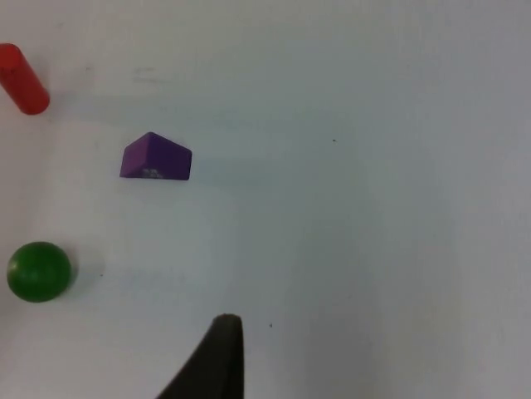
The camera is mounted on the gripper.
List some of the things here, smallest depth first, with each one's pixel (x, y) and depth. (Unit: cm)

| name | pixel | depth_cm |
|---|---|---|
| green ball | [38, 272] | 36.3 |
| purple block | [153, 155] | 40.7 |
| red cylinder | [17, 78] | 41.8 |

